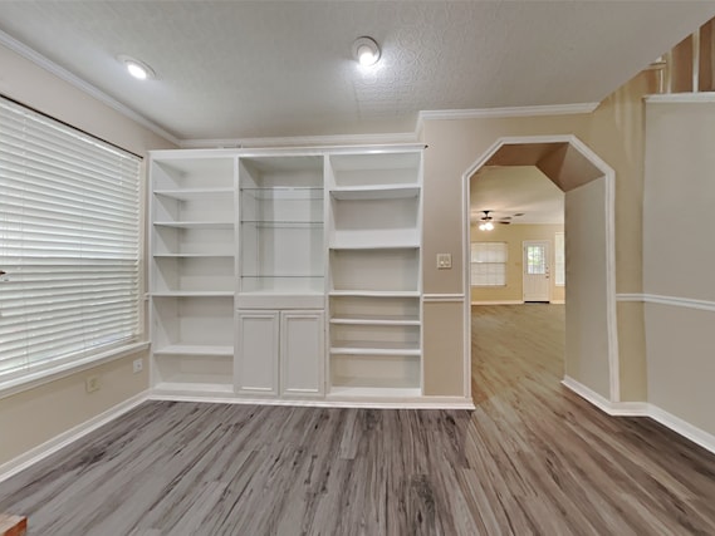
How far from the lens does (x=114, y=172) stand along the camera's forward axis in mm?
2421

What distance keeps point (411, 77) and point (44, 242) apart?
2734mm

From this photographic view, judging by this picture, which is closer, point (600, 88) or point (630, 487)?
point (630, 487)

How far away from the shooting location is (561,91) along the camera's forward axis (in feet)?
6.50

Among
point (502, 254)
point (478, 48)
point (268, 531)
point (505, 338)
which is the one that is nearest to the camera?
point (268, 531)

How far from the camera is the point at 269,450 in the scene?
188 cm

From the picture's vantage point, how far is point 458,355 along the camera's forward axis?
7.63 feet

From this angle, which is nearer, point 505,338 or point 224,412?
point 224,412

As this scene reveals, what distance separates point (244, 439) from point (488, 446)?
1.69m

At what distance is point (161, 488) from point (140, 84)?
2.69 meters

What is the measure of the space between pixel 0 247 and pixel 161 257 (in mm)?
1022

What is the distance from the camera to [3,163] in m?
1.78

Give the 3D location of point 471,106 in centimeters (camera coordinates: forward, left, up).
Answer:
(223, -97, 136)

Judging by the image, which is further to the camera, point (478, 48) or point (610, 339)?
point (610, 339)

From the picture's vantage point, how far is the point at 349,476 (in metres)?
1.60

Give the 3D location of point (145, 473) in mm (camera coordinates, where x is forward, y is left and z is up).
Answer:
(1707, 1240, -1214)

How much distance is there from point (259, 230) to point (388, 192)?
1357mm

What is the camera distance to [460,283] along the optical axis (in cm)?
232

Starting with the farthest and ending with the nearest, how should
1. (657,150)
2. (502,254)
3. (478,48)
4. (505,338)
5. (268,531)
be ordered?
(502,254) > (505,338) > (657,150) > (478,48) > (268,531)

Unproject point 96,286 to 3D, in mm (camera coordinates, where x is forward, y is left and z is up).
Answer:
(2295, 2034, -145)

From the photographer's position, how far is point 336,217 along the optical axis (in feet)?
8.93

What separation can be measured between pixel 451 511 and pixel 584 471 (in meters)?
0.91

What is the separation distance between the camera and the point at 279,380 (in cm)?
248
